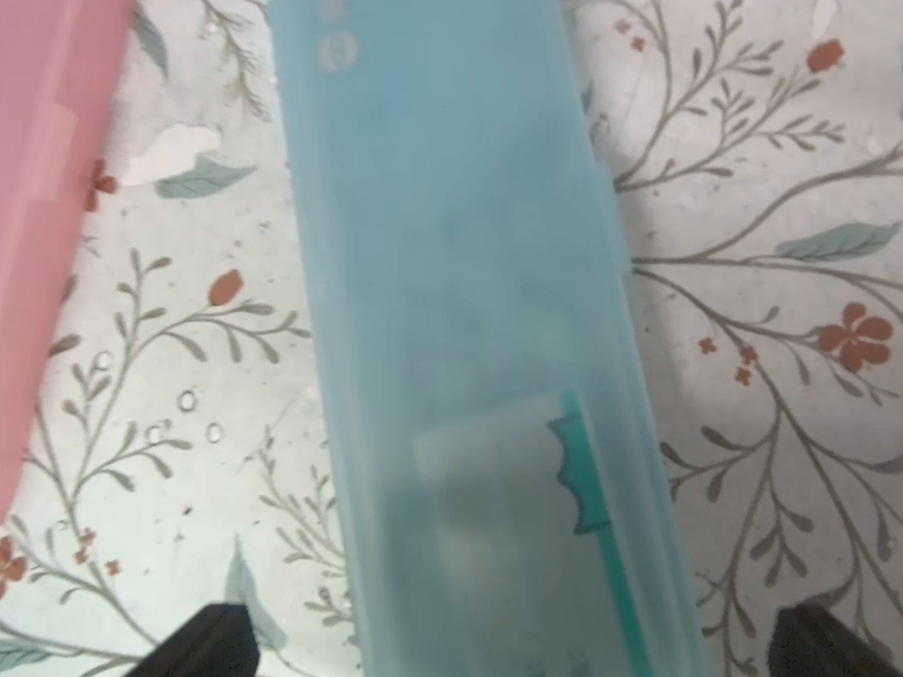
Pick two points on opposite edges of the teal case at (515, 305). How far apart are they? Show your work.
Real size ~ 8.5 cm
Endpoints: (316, 344), (624, 285)
Size in the image = sqrt((624 - 316)**2 + (344 - 285)**2) = 314 px
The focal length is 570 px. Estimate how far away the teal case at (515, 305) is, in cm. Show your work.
Distance = focal length * real size / size in the image = 570 * 8.5 / 314 = 15.4 cm
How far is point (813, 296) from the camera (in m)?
0.140
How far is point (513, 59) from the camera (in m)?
0.158
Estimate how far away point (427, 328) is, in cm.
15.1
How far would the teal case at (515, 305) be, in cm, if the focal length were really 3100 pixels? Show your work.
Distance = focal length * real size / size in the image = 3100 * 8.5 / 314 = 83.9 cm
